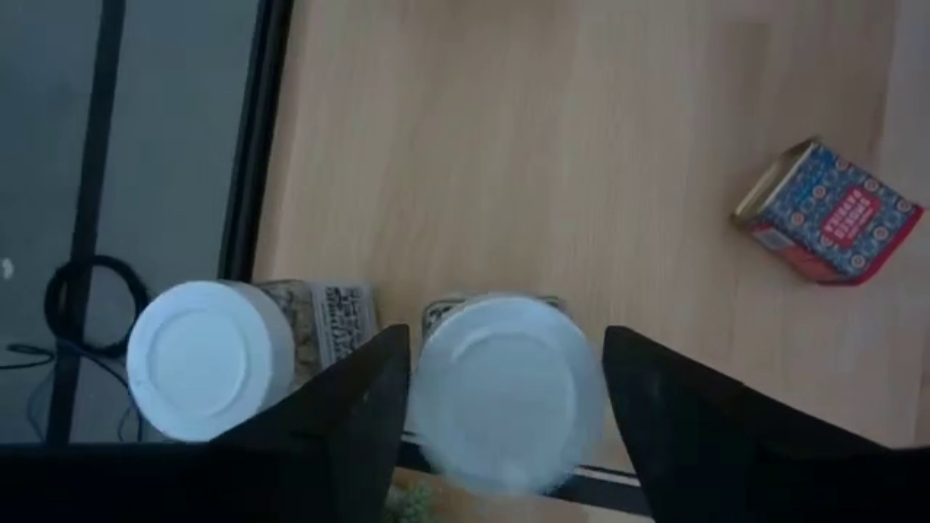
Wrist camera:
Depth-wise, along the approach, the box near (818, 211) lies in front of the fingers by 20.2 cm.
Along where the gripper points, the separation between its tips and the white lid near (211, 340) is 1.4 cm.
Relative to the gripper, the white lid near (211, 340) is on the left.
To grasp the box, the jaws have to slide right.
